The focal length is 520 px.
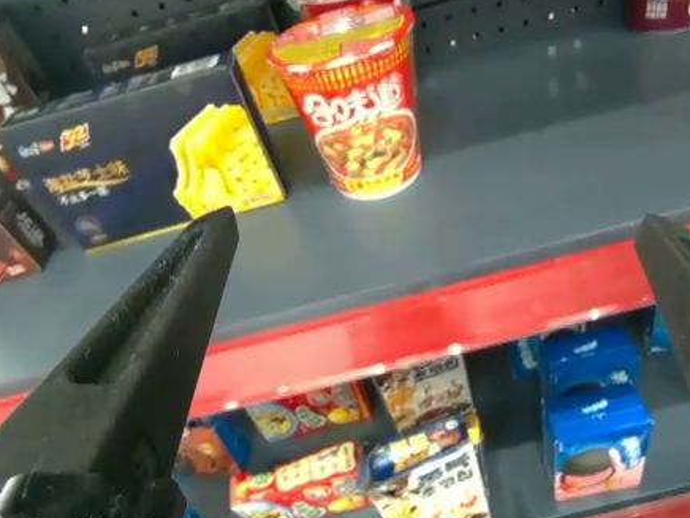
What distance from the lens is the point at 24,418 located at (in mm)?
75

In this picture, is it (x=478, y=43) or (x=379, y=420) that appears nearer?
(x=478, y=43)

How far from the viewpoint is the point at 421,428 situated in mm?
488

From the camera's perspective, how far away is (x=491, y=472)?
1.855ft

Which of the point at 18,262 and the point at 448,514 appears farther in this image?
the point at 448,514

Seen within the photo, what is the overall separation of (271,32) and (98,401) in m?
0.391

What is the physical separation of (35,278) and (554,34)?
1.549 ft

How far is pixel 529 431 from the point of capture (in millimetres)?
583

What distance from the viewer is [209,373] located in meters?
0.293

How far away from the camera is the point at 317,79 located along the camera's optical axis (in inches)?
11.10

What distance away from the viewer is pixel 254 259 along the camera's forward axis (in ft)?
1.082

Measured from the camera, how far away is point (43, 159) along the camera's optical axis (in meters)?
0.334

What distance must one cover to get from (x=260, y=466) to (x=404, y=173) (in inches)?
18.13

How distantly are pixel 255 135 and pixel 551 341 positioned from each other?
38.7 centimetres

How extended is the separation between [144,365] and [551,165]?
0.305 m

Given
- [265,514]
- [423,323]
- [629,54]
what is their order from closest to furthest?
[423,323] → [629,54] → [265,514]

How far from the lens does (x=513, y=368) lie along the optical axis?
64.2 cm

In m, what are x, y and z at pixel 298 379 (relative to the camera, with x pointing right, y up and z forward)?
(-0.025, -0.068, 0.295)

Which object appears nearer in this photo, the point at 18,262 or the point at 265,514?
the point at 18,262

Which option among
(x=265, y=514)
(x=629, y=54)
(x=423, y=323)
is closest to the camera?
(x=423, y=323)

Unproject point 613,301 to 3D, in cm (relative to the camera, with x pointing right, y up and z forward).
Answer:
(14.9, -2.4, 27.3)

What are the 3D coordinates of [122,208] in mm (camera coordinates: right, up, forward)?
(-145, 34, 358)

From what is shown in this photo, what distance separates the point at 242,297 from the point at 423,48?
295mm
